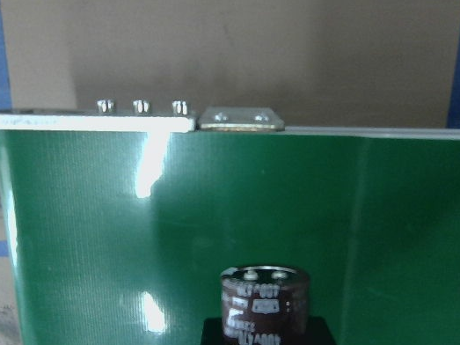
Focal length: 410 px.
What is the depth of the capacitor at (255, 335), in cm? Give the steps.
True span ~ 2.8 cm
Edges: (223, 335), (305, 335)
Apparent span = 305 - 223 = 82 px
Distance from the camera = focal length * true span / apparent span = 410 * 2.8 / 82 = 14.0 cm
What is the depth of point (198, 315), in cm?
17.6
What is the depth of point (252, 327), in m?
0.131
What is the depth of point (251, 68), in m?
0.212
